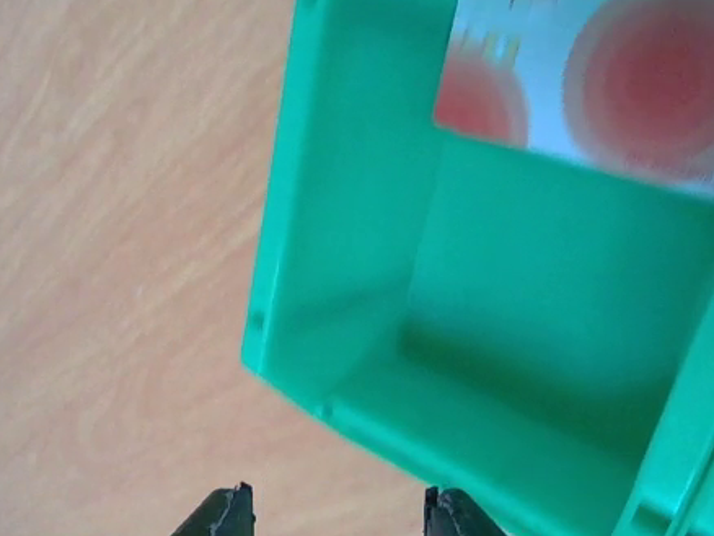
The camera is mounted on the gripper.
Query: What depth does the camera see point (x=305, y=391) at? Tell me briefly.
Result: Looks like 20.9 centimetres.
Query: Which of point (x=365, y=17) or point (x=149, y=87) is the shorter distance from the camera? Answer in a sentence.
Result: Pretty sure it's point (x=365, y=17).
Query: What's the 3D distance point (x=307, y=398) to point (x=453, y=183)? Answer in a sentence.
Result: My estimate is 9.0 centimetres.
